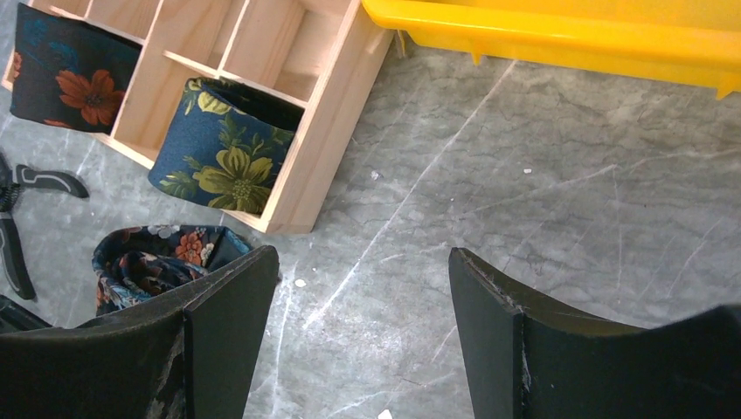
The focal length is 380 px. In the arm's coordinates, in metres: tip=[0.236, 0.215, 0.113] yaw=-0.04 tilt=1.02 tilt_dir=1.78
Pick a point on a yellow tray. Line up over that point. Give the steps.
Yellow tray: at (660, 39)
Spot straight below the gripper: (428, 251)
Gap right in the picture: about 0.115 m
Gap up in the picture: about 0.091 m
Picture right, in the arm's axes = (cos(yaw), sin(yaw)) = (cos(-0.04), sin(-0.04)) = (0.999, -0.040)
Picture up, in the arm's axes = (-sin(yaw), cos(yaw)) = (0.040, 0.999)
Move = gap right * picture right + gap up * picture up = 0.115 * (0.999, -0.040) + 0.091 * (0.040, 0.999) = (0.119, 0.086) m
Target = tip + move = (0.236, 0.215) + (0.119, 0.086) = (0.355, 0.301) m
Distance to move = sqrt(0.119^2 + 0.086^2) = 0.147 m
Lined up to begin with (within 0.02 m)? 0.147 >= 0.02, so no
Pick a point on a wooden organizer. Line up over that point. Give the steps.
Wooden organizer: at (301, 48)
Spot straight below the gripper: (428, 251)
Gap right in the picture: about -0.094 m
Gap up in the picture: about 0.152 m
Picture right, in the arm's axes = (cos(yaw), sin(yaw)) = (cos(-0.04), sin(-0.04)) = (0.999, -0.040)
Picture up, in the arm's axes = (-sin(yaw), cos(yaw)) = (0.040, 0.999)
Move = gap right * picture right + gap up * picture up = -0.094 * (0.999, -0.040) + 0.152 * (0.040, 0.999) = (-0.088, 0.156) m
Target = tip + move = (0.236, 0.215) + (-0.088, 0.156) = (0.148, 0.371) m
Distance to move = sqrt((-0.088)^2 + 0.156^2) = 0.179 m
Lined up to begin with (within 0.02 m)? 0.179 >= 0.02, so no
